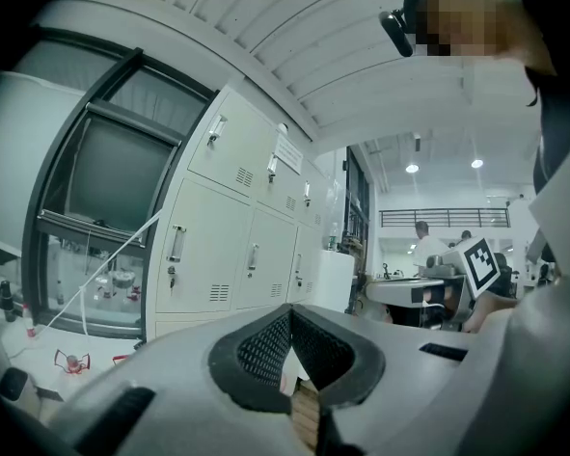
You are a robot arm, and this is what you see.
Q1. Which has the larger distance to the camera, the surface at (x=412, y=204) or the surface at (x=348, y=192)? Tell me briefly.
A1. The surface at (x=412, y=204) is deeper.

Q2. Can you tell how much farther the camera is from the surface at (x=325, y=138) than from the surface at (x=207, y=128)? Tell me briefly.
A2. The surface at (x=325, y=138) is farther by 1238 mm.

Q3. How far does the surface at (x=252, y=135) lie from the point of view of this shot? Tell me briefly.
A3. It's about 585 mm away.

